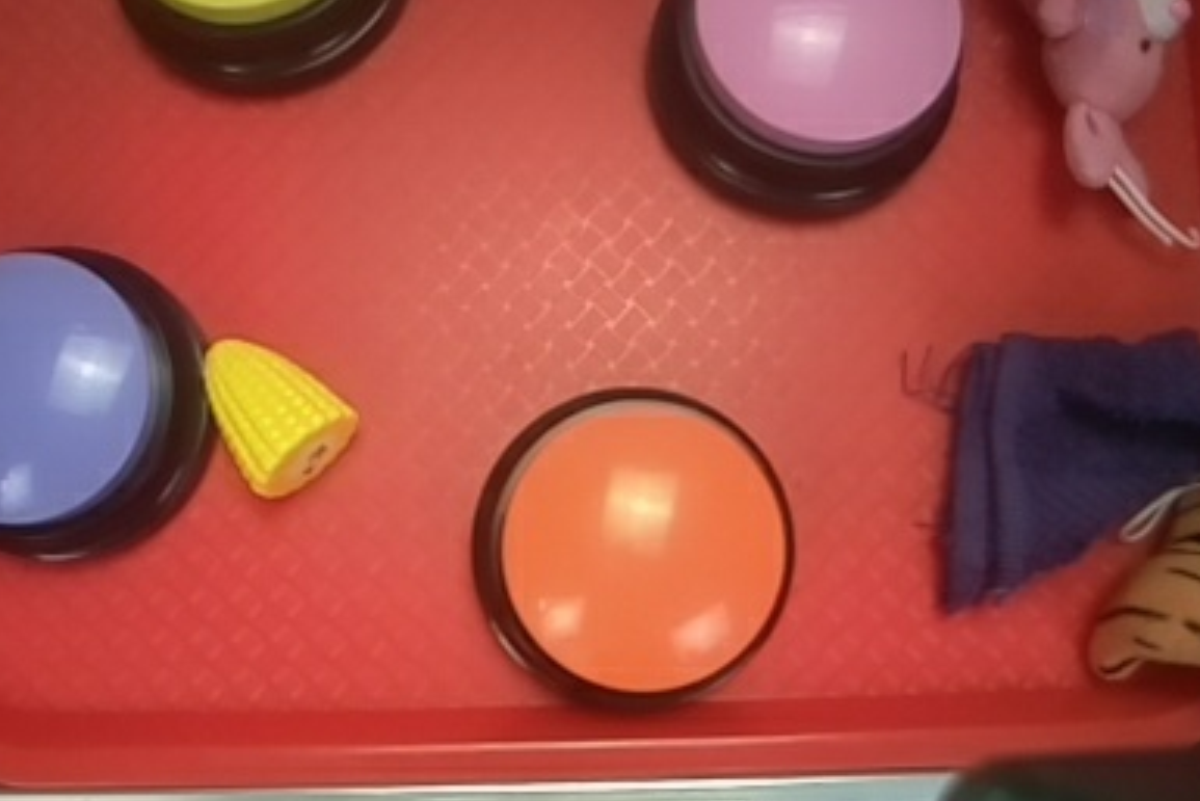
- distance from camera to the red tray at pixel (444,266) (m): 0.29
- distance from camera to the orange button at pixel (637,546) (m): 0.25
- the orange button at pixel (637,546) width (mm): 81
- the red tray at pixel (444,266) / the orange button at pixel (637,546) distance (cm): 10
